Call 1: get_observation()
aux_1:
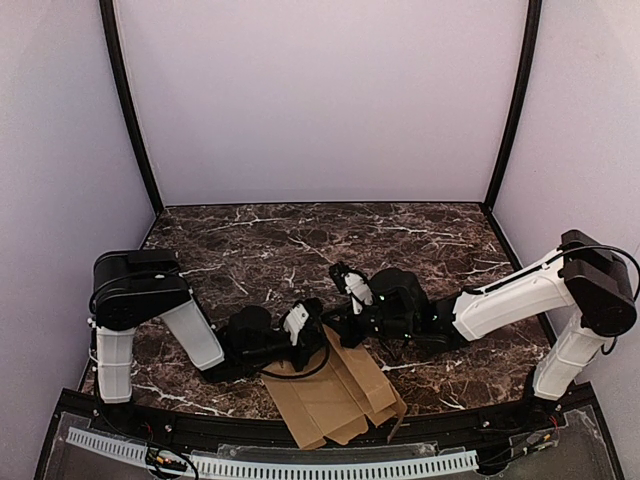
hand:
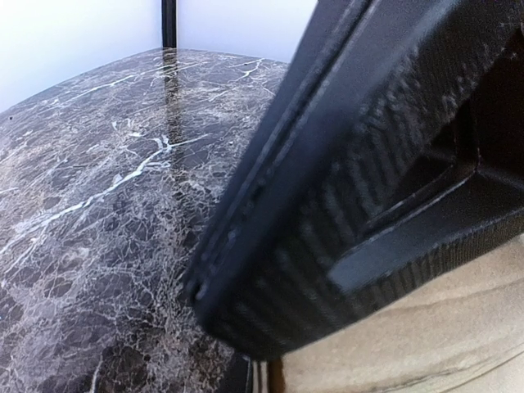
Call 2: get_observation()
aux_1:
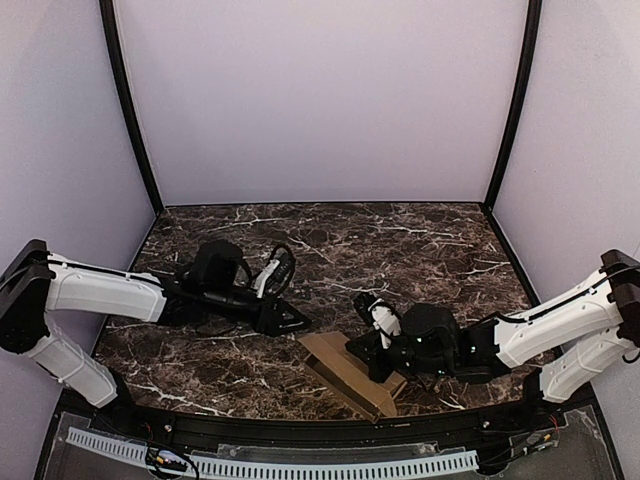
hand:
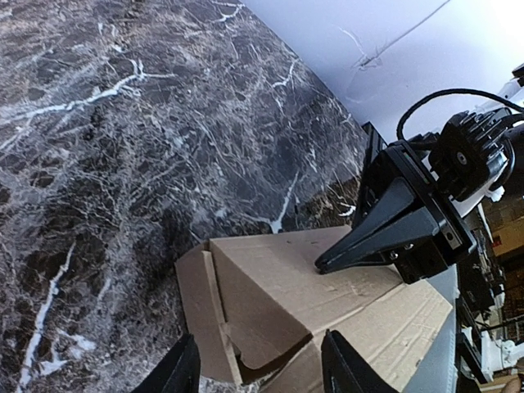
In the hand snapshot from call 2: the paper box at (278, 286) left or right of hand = right
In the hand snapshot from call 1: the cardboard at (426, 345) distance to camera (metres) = 0.12
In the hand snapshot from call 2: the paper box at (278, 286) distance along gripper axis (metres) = 0.05
